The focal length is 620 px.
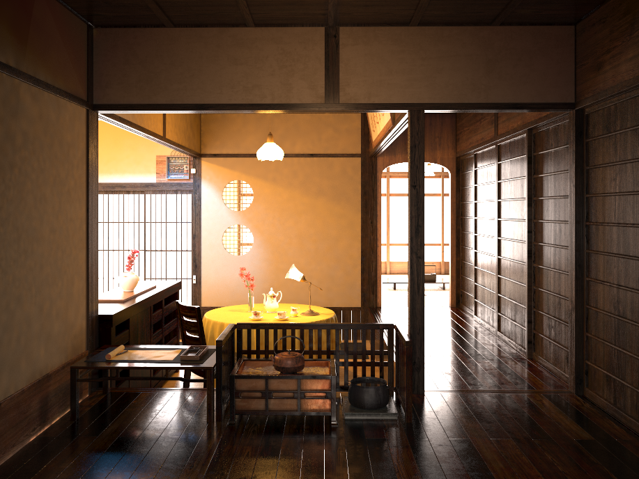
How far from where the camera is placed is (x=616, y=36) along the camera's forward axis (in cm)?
371

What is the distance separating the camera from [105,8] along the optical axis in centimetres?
393

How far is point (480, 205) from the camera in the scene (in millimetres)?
7064

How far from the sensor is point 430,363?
5290 mm

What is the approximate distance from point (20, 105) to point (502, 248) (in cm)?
458

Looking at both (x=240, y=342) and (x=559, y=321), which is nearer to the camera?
(x=240, y=342)

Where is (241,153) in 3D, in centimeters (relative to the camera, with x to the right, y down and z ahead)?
(-105, -115, 822)

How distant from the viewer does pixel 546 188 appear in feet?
16.7

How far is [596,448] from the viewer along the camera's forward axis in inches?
135

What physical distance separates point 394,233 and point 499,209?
10375 mm

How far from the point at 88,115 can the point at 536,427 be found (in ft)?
11.7

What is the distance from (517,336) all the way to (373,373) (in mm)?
2015

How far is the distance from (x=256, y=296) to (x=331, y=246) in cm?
121

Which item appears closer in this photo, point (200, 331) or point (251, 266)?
point (200, 331)

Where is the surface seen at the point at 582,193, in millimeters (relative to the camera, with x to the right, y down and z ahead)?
(1845, -326, 4340)

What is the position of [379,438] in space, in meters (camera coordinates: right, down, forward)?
(0.34, 1.12, 3.56)

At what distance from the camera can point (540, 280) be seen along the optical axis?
208 inches

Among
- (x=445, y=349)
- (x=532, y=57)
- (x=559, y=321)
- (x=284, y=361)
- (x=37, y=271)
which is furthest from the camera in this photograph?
(x=445, y=349)

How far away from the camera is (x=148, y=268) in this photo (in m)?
10.2

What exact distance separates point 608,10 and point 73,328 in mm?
3986

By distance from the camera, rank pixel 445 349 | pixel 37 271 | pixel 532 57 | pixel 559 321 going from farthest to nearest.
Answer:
pixel 445 349, pixel 559 321, pixel 532 57, pixel 37 271

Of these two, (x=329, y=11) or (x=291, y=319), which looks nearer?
(x=329, y=11)

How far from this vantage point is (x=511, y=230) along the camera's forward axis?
593 cm
